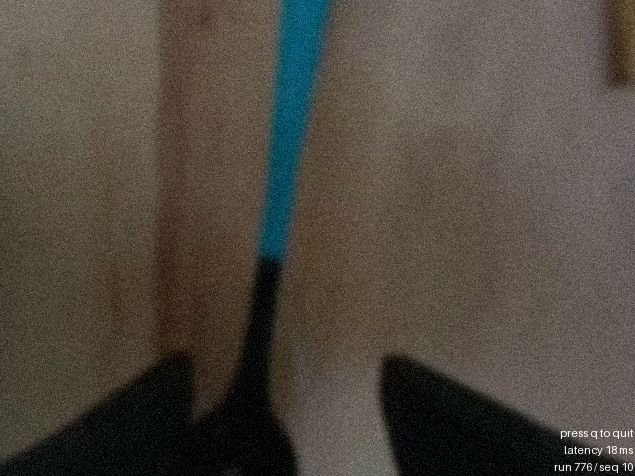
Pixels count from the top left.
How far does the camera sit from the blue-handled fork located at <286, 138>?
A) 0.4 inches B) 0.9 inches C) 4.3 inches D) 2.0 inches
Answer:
C
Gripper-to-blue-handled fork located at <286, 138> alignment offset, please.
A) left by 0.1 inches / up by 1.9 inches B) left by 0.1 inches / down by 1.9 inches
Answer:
A
